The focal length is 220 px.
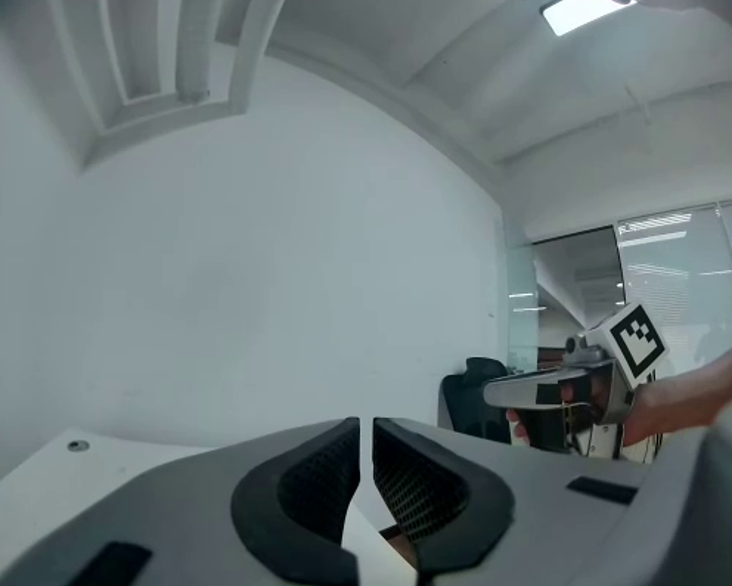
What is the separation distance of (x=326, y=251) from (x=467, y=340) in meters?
1.01

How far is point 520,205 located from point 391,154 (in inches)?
76.88

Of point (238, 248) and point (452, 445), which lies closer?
point (452, 445)

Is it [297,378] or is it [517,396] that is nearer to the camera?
[517,396]

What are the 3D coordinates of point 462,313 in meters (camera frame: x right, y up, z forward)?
(0.597, -0.123, 1.303)

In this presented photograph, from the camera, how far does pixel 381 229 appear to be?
1.03 meters

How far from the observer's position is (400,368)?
98.9 cm

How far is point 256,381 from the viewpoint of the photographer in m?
0.66

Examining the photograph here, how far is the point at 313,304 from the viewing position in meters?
0.81

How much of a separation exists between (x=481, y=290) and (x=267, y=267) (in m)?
1.37

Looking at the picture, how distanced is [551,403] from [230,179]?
0.99m

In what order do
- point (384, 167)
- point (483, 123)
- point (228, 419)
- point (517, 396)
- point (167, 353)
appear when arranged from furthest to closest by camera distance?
1. point (483, 123)
2. point (384, 167)
3. point (228, 419)
4. point (167, 353)
5. point (517, 396)

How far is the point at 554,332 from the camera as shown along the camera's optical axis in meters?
4.58

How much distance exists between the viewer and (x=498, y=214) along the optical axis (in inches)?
72.07

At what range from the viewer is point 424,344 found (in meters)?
1.09

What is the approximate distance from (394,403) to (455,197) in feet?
4.52

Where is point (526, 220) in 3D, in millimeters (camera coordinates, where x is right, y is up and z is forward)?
(1781, 835, 2135)

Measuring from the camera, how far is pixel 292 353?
74.0 cm

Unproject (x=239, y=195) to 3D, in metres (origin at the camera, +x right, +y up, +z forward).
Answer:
(-0.446, 0.352, 0.703)

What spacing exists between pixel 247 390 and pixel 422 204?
48.92 inches

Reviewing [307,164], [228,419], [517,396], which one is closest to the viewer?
[517,396]

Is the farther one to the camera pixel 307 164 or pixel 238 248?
pixel 307 164

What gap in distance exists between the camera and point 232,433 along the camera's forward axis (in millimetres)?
581
